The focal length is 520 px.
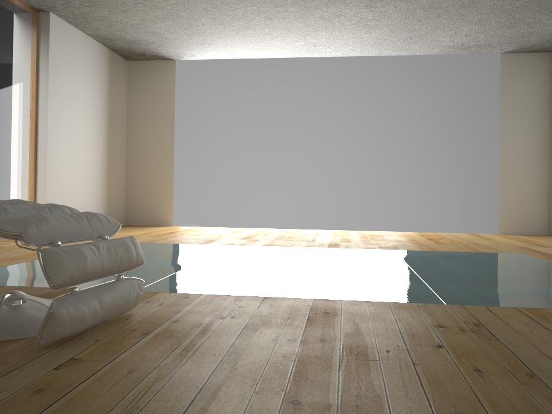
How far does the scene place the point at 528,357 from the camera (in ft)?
5.17

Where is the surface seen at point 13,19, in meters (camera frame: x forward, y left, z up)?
(5.27, 2.68, 1.91)

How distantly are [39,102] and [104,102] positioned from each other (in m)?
1.38

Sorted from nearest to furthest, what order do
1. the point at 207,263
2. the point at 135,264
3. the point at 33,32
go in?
1. the point at 135,264
2. the point at 207,263
3. the point at 33,32

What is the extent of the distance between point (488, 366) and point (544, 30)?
5832 millimetres

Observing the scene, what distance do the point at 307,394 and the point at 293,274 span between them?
191 centimetres

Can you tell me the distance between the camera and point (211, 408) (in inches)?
45.6

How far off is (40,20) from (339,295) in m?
4.94

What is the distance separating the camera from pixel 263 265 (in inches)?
138

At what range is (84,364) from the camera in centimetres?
144

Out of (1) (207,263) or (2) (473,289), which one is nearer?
(2) (473,289)

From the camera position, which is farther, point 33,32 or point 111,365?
point 33,32

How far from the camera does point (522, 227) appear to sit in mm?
7092

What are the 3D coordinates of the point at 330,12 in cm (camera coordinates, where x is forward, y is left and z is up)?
(559, -58, 209)

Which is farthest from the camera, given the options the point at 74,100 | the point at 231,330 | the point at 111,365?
the point at 74,100

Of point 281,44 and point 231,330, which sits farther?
point 281,44

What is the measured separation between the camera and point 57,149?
587 cm

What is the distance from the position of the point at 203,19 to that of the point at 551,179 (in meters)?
4.95

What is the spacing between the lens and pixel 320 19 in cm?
582

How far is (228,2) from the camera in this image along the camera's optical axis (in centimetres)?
531

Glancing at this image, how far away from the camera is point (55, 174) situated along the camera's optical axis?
5.87 m

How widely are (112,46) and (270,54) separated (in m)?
2.14

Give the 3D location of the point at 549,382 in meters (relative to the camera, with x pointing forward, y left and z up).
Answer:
(1.37, -0.70, -0.45)
